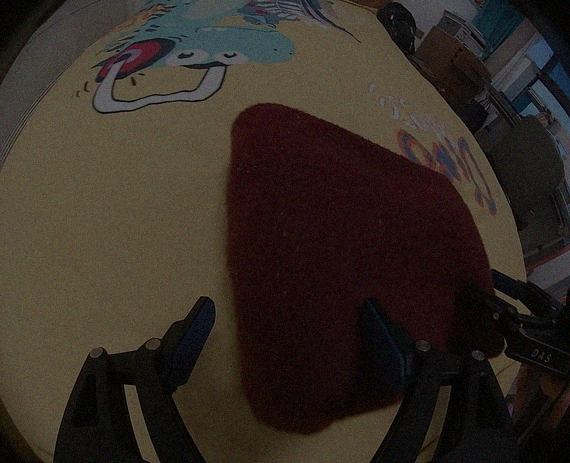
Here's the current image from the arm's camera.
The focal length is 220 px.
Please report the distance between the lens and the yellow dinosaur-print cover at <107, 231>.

Approximately 0.159 m.

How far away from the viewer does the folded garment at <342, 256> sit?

Approximately 0.123 m.

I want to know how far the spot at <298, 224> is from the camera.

Approximately 0.120 m.

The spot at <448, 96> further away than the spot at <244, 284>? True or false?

True.

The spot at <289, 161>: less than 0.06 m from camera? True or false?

False.

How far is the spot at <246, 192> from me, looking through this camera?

Approximately 0.126 m.

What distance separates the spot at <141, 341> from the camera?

Approximately 0.141 m.

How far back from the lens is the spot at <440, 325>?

Approximately 0.129 m.

